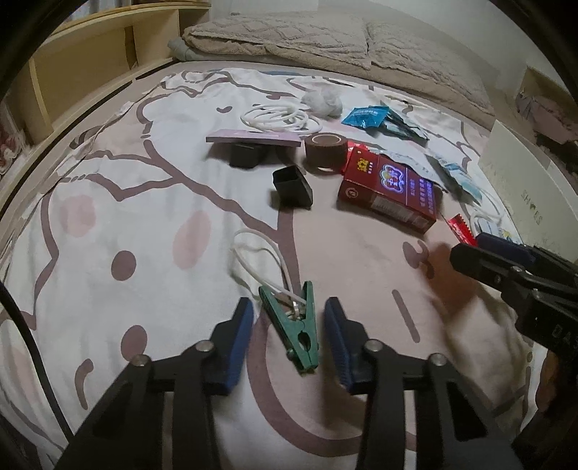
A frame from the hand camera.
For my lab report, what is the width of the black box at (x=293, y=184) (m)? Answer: approximately 0.025 m
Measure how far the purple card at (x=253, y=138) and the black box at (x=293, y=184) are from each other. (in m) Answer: approximately 0.074 m
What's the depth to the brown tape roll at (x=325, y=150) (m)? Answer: approximately 0.189 m
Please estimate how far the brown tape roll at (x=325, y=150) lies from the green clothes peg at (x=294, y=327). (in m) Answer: approximately 0.157 m
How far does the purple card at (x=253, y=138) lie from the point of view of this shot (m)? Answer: approximately 0.191 m
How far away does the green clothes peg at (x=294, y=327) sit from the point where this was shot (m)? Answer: approximately 0.109 m
